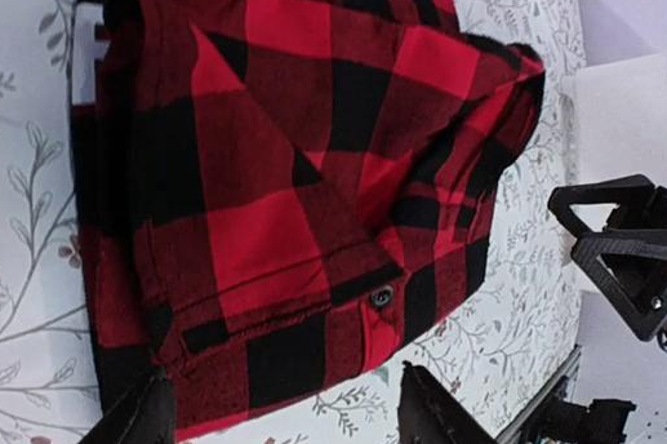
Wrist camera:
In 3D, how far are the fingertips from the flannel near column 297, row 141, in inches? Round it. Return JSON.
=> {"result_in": 4}
